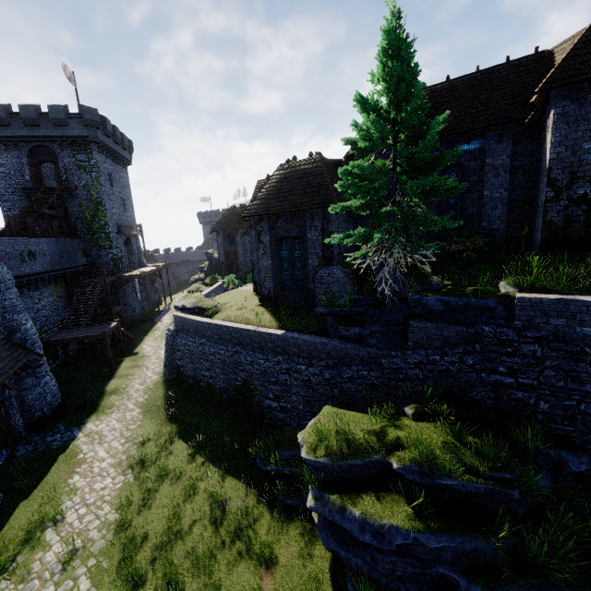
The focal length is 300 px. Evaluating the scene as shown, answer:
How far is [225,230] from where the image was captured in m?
41.5

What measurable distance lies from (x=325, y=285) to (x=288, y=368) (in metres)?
5.49

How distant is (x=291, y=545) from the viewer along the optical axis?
920 cm

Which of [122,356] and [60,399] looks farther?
[122,356]

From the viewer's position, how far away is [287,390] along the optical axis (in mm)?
13469

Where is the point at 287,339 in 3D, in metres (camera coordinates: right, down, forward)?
(-0.37, 2.05, 13.82)

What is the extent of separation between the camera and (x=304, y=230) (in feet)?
57.3

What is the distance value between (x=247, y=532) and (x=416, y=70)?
50.9ft

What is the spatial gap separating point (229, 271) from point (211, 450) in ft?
106

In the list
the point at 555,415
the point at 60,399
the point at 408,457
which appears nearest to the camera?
the point at 408,457

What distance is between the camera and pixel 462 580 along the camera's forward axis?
6.29 metres

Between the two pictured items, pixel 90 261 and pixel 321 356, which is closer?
pixel 321 356

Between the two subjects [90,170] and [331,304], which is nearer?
[331,304]

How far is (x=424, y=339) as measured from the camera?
10.3 meters

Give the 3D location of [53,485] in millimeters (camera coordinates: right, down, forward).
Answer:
(-9959, 7797, 12141)

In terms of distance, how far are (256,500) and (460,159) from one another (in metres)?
17.9

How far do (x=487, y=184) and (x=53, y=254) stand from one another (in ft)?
103

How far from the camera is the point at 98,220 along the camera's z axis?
32.3 meters

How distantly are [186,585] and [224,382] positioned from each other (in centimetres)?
839

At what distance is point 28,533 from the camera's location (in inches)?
399

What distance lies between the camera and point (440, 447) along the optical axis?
7.80 metres

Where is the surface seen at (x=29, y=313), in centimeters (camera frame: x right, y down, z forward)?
(-1947, 132, 2159)

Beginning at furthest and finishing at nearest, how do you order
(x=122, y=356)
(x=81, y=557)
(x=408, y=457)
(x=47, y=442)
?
(x=122, y=356), (x=47, y=442), (x=81, y=557), (x=408, y=457)
